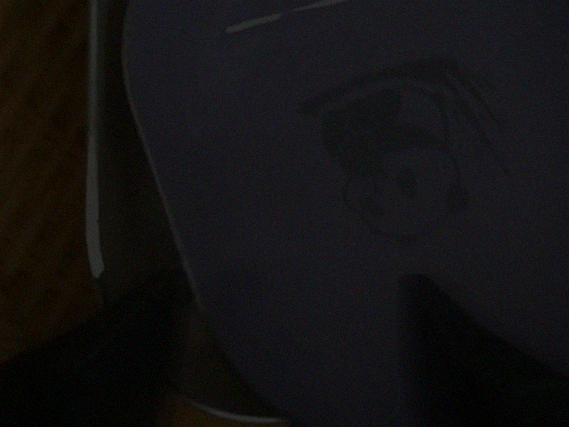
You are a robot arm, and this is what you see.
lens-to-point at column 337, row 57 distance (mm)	186
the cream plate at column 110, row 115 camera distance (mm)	151
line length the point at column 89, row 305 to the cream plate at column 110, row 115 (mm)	45
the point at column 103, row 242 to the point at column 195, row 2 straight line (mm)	60
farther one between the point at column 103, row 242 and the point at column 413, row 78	point at column 413, row 78
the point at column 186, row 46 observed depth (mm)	166
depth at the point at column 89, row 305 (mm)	163
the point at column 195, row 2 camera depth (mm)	163
